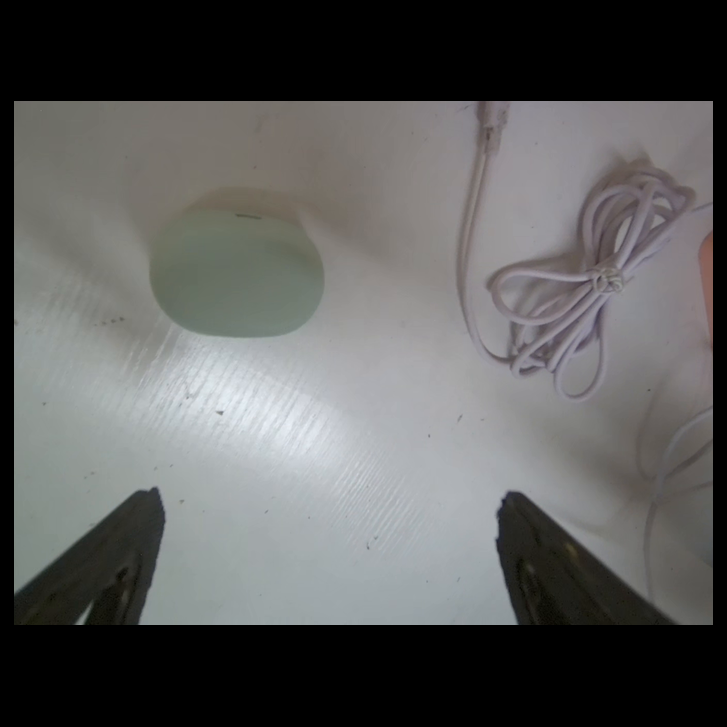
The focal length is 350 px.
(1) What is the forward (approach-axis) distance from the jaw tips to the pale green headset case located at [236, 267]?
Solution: 4.2 centimetres forward.
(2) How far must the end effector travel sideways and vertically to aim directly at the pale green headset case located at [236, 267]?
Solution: You'd go 3.0 centimetres to the left and 5.0 centimetres up.
